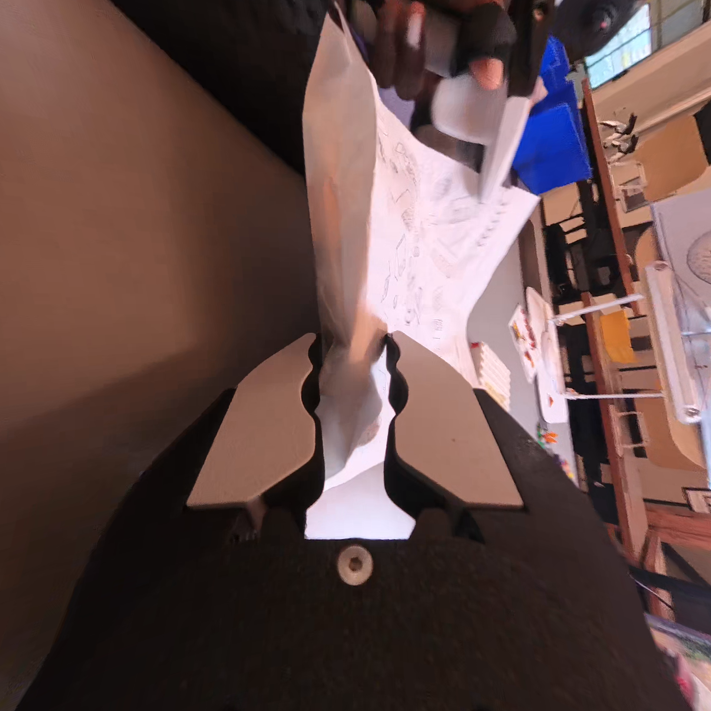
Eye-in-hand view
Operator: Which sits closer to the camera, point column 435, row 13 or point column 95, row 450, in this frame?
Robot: point column 95, row 450
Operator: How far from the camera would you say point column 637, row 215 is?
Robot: 137.9 in
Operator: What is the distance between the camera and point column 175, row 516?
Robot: 2.4 in
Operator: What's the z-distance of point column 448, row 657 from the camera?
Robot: 1.6 in
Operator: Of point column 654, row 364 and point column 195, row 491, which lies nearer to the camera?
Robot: point column 195, row 491
